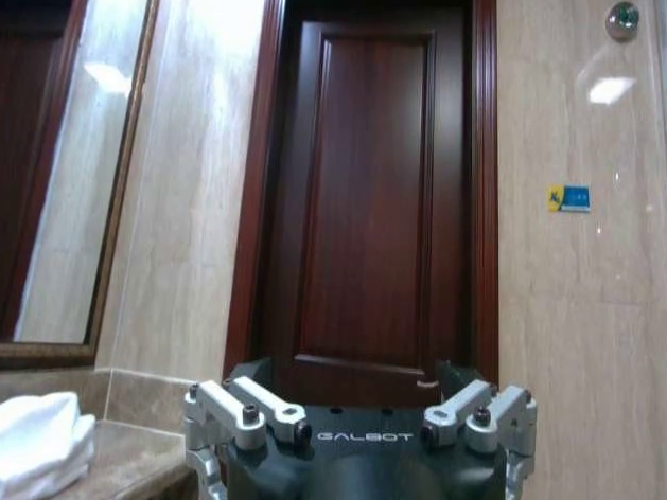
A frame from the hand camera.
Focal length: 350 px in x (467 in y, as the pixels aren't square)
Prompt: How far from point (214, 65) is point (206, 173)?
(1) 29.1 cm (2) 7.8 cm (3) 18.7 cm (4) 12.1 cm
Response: 1

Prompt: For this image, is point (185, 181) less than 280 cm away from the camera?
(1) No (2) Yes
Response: 2

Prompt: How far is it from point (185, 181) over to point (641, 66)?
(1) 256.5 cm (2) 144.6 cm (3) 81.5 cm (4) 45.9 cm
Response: 2

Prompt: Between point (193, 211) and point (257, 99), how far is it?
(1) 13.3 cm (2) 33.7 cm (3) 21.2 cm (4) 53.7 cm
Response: 2

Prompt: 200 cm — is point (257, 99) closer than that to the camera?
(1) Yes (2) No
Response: 1

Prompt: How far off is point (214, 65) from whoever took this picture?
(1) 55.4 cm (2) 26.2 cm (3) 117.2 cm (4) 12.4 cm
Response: 3

